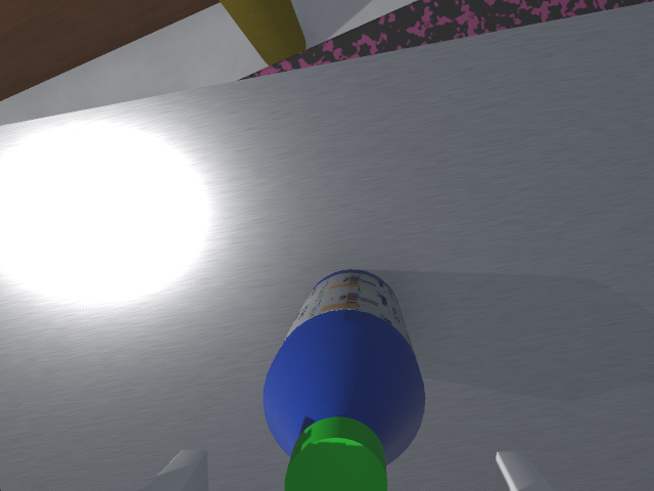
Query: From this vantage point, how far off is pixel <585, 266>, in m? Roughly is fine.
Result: 0.31 m
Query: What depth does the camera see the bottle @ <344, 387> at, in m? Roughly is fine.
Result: 0.17 m
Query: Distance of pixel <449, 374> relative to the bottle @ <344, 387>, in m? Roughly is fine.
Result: 0.19 m
